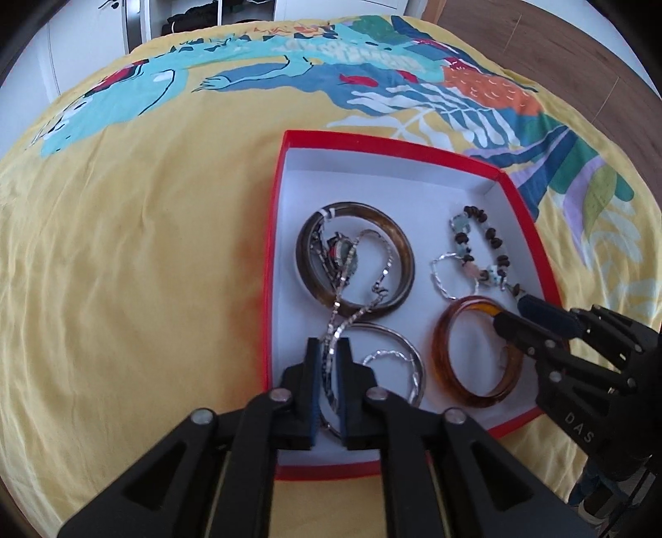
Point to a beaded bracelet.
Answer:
[492, 240]

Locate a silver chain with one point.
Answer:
(343,298)

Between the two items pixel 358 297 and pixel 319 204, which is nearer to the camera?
pixel 358 297

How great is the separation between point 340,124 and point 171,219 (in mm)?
179

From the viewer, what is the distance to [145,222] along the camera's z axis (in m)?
0.149

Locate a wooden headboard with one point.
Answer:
(558, 54)

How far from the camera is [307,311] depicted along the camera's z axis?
0.141m

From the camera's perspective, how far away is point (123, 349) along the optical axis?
0.110m

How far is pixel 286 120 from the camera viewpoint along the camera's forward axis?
0.697ft

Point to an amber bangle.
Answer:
[442,355]

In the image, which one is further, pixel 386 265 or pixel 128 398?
pixel 386 265

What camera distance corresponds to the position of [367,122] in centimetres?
22.6

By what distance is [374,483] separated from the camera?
0.335ft

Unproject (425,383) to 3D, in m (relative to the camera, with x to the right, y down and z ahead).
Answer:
(0.058, 0.062, 0.133)

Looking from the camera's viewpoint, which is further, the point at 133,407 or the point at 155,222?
the point at 155,222

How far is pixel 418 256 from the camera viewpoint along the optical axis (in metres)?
0.170

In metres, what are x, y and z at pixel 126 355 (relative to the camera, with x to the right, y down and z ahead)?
(-0.118, 0.045, 0.110)

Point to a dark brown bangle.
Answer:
(400,247)

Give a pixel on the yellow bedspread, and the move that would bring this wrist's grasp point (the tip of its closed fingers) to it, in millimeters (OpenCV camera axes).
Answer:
[123, 269], offset (-138, -41, 1)

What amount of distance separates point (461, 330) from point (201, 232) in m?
0.185

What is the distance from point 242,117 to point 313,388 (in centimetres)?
25.4

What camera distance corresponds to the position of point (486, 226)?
0.647 feet

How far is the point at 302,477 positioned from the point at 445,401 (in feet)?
0.317
